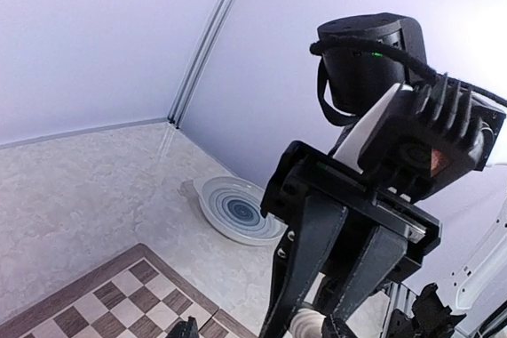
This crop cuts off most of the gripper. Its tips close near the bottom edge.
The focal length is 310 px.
Q1. The square wooden chessboard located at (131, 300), relative to the gripper: left side or right side?
A1. Left.

Q2. Approach-axis distance from fingertips to the square wooden chessboard, please. In cm, please.
A2. 17.6 cm.

